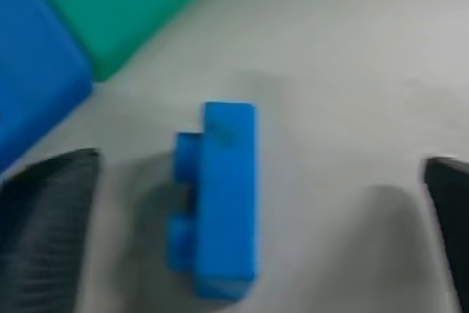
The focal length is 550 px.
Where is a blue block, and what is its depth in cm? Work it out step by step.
Position in the image: (212, 246)
Edges: (212, 102), (212, 297)
Size in the image = 297 - 102 = 195 px
True size ~ 3.4 cm
Depth = focal length * true size / size in the image = 550 * 3.4 / 195 = 9.6 cm
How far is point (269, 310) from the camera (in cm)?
9.6
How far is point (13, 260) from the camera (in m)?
0.07
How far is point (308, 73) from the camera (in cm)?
12.1
